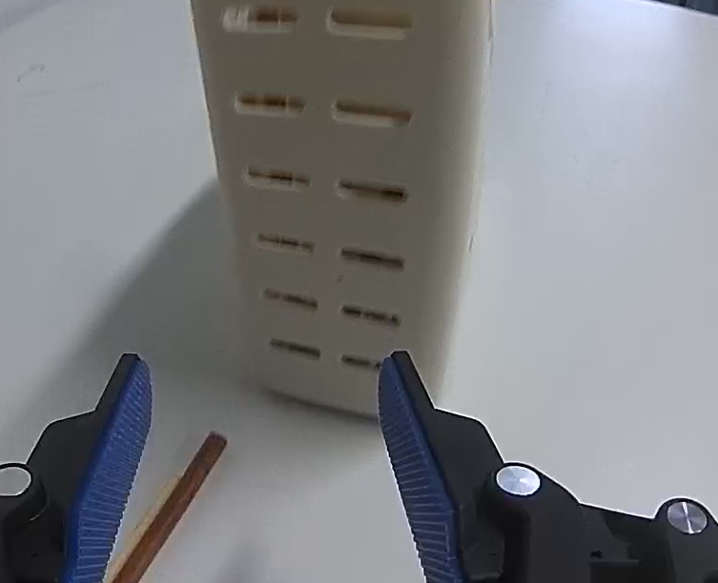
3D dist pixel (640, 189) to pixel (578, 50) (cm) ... 25.3
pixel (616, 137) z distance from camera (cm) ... 38.4
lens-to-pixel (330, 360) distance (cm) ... 20.2
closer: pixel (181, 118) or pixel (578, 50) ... pixel (181, 118)
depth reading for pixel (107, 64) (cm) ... 51.3
